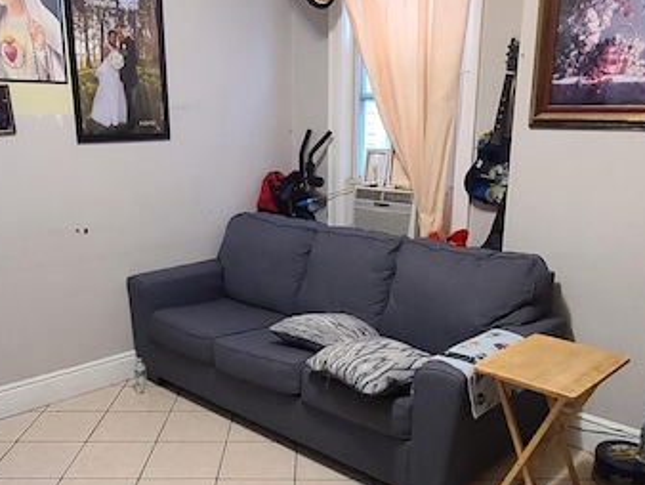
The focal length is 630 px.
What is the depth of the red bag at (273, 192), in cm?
393.2
